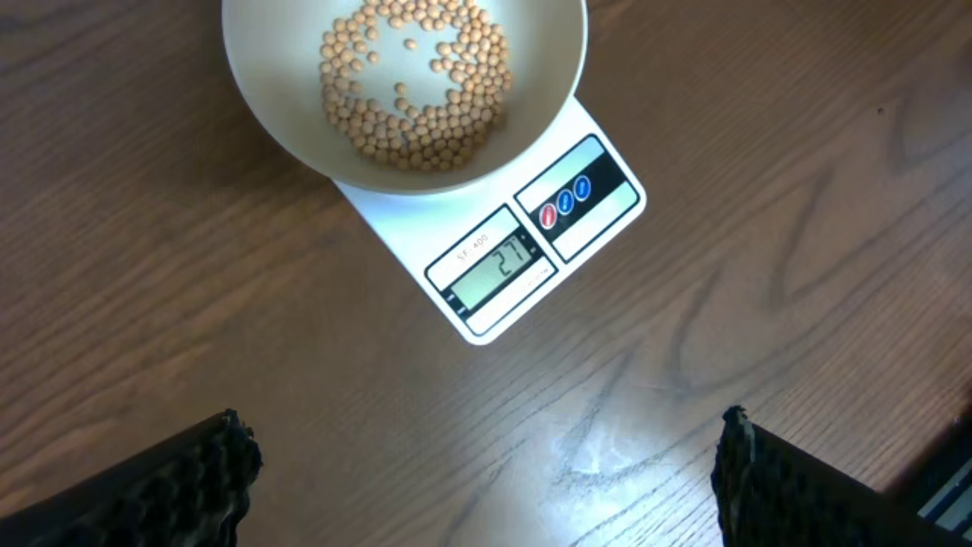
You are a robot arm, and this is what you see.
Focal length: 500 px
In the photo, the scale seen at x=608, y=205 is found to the right of the gripper.
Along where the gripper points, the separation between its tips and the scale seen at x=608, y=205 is 24 cm.
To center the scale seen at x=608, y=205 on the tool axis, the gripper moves 8 cm to the right and 3 cm down.
